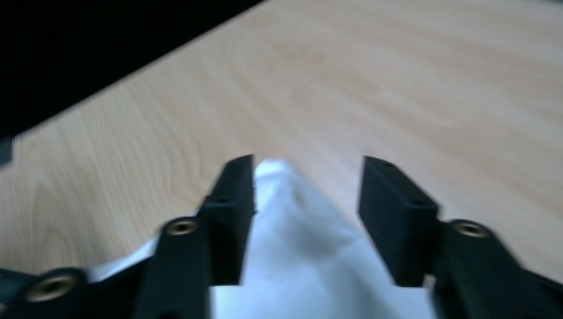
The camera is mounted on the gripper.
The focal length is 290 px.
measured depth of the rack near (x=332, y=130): rack not visible
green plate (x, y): no green plate in this image
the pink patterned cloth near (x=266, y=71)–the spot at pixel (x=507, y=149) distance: can't see any pink patterned cloth
cloth (x, y): (x=299, y=245)
